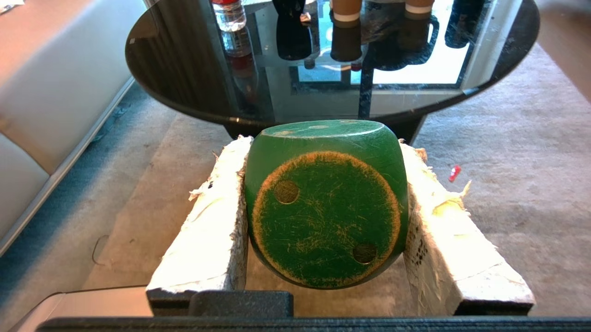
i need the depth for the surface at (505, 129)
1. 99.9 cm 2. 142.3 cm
1.
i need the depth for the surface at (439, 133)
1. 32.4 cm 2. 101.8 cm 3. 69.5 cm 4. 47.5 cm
2.
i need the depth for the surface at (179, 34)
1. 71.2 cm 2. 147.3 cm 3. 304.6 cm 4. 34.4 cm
1.
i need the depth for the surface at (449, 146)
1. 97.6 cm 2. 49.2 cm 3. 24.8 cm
1.
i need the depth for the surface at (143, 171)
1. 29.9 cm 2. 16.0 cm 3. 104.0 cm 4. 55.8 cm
3.
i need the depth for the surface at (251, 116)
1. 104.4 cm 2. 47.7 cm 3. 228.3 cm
2.
